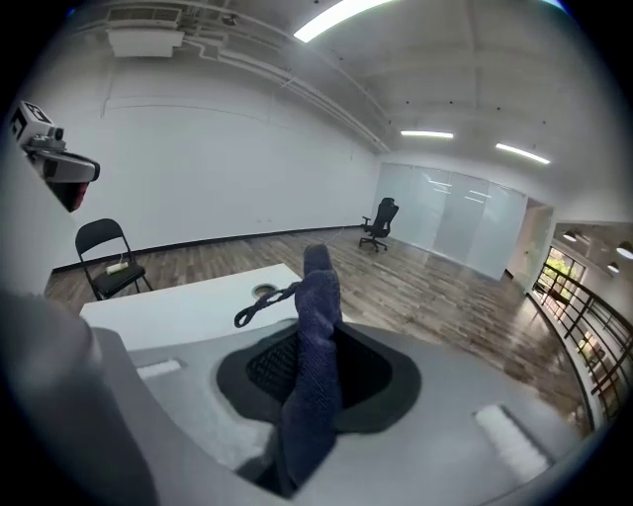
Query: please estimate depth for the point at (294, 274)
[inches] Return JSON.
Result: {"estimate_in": 16.8}
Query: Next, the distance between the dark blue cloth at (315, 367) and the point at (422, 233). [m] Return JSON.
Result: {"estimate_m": 4.370}
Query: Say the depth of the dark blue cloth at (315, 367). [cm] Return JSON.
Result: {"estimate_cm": 7.4}
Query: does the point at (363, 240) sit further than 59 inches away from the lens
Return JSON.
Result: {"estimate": true}
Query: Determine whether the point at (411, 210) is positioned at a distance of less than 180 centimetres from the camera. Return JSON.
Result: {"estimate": false}
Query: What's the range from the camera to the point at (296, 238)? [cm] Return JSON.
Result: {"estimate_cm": 289.5}
